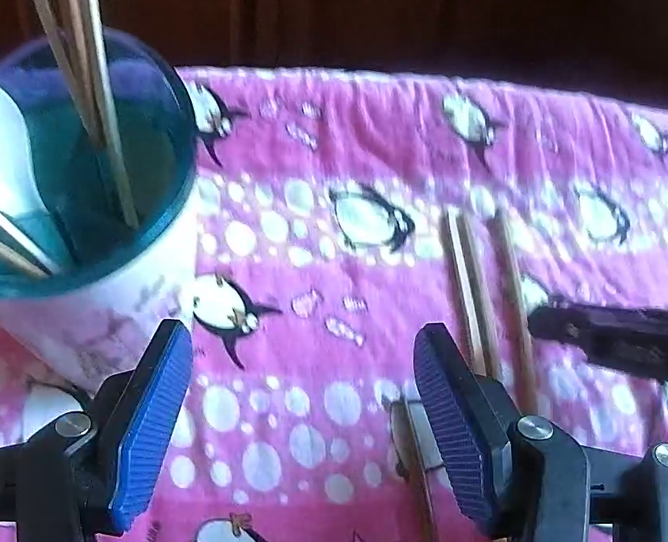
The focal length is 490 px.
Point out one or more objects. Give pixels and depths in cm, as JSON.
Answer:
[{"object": "pink penguin cloth", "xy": [308, 191], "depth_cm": 32.2}, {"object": "white utensil holder", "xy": [101, 302], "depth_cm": 15.5}]

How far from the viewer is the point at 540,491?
0.067 meters

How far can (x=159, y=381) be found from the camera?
0.097 meters

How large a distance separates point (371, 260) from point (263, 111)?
4.86 inches

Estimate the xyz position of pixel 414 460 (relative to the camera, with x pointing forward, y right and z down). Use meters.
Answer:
(0.230, 0.041, 0.096)

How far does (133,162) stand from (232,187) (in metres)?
0.110

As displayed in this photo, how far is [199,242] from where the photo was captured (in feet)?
0.965

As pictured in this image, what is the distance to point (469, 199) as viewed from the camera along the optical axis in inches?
13.35

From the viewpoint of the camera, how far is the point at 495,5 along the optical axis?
869 mm

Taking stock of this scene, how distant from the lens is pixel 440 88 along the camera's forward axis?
338mm

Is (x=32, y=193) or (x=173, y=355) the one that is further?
(x=32, y=193)

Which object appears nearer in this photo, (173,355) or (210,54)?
(173,355)

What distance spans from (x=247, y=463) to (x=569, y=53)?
45.55 inches

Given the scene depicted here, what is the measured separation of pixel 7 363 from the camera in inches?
8.86

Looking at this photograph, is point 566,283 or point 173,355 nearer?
point 173,355

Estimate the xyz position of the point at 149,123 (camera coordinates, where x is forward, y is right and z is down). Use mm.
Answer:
(198, -81, -65)

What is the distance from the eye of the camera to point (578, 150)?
0.350 meters

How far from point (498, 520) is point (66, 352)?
17.3cm
